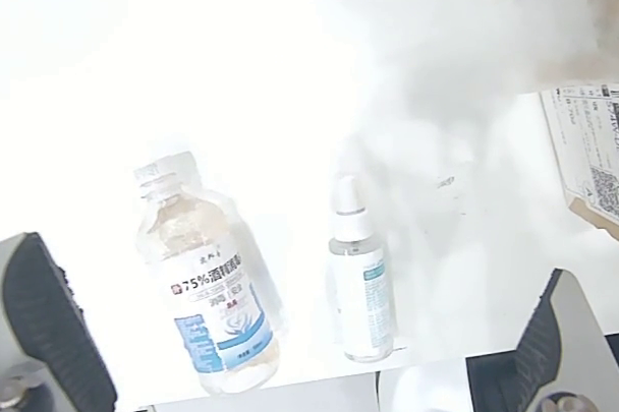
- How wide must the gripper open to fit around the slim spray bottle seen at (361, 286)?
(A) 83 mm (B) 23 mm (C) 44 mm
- (C)
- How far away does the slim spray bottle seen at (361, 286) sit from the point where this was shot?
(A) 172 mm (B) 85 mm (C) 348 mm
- (C)
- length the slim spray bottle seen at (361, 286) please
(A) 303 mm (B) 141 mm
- (B)
